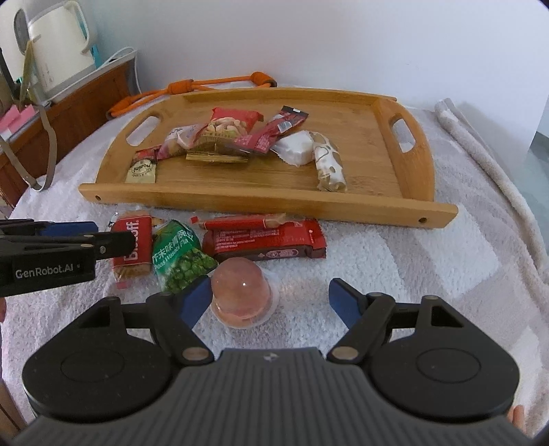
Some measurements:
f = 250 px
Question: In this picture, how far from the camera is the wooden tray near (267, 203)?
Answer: approximately 20.2cm

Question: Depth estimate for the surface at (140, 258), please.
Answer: approximately 18.2cm

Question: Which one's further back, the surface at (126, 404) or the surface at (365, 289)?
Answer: the surface at (365, 289)

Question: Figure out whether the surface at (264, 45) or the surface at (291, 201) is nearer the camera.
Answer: the surface at (291, 201)

